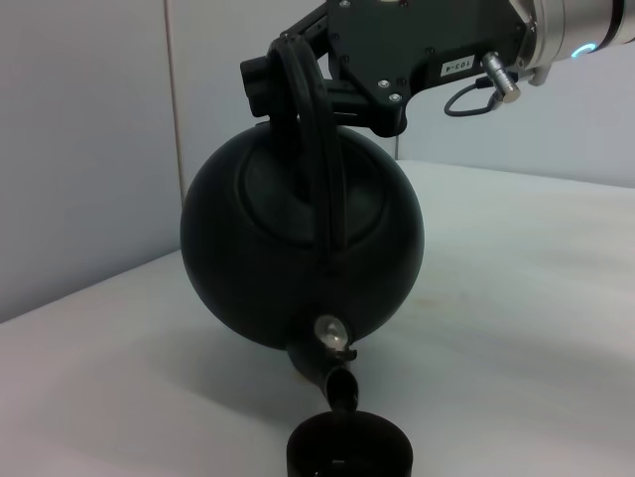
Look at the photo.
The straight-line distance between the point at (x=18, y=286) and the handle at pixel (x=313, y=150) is 29.1 cm.
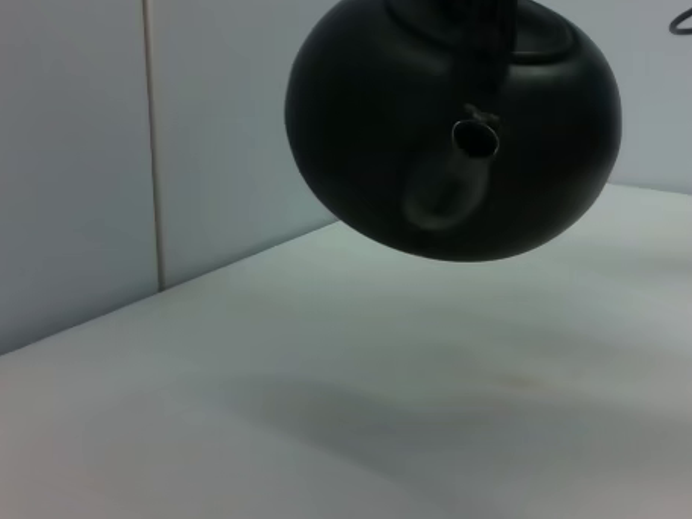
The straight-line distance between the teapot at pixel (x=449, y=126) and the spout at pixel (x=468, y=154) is 1.0 cm.
